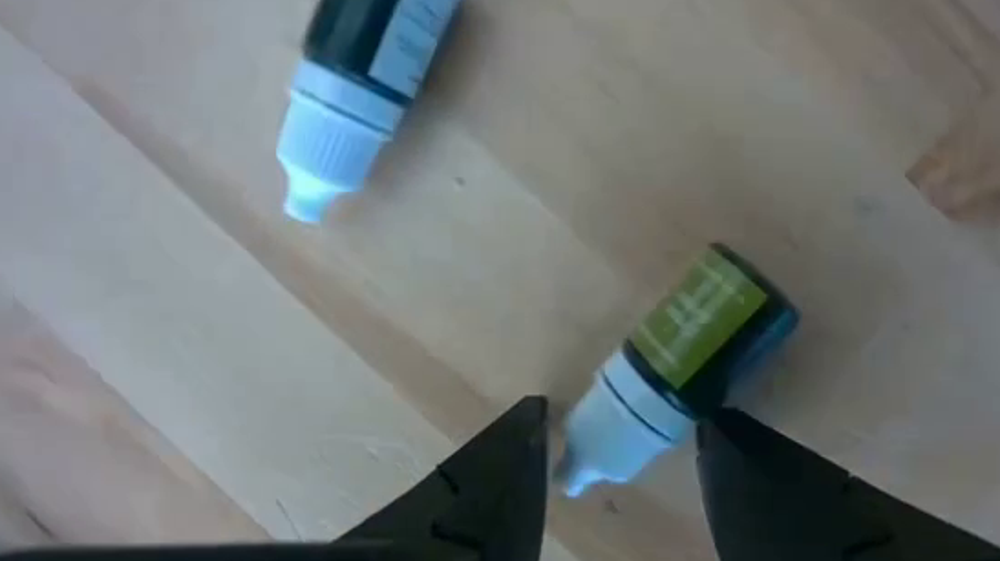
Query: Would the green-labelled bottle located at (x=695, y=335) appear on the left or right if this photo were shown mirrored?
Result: left
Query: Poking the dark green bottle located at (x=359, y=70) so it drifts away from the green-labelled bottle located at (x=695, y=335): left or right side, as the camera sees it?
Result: right
